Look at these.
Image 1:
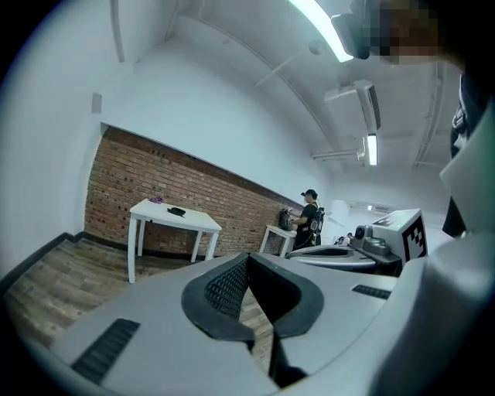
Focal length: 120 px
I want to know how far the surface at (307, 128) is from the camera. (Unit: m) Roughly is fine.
2.4
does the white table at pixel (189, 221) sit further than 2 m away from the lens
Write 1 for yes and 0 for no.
0
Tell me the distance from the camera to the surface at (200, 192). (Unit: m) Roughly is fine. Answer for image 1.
1.5
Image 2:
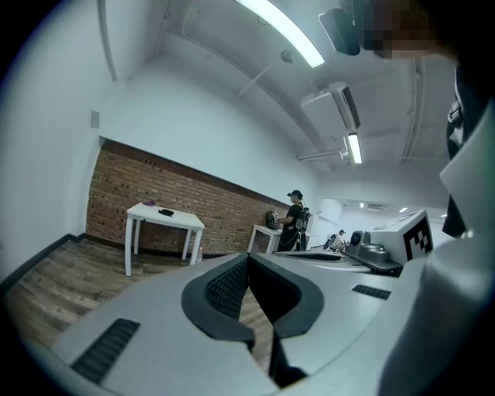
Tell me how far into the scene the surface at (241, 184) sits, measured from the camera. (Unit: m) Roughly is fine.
2.1
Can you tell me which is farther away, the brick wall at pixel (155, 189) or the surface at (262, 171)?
surface at (262, 171)
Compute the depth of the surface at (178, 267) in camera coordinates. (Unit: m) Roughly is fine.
1.4
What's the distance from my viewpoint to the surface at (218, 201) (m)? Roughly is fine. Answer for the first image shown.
1.7
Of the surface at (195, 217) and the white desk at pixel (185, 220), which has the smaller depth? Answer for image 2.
white desk at pixel (185, 220)
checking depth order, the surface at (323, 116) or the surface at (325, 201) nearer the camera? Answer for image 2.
surface at (323, 116)
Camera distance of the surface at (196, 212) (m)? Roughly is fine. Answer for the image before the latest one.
1.5
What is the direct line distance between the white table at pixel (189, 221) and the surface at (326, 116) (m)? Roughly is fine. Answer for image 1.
3.1
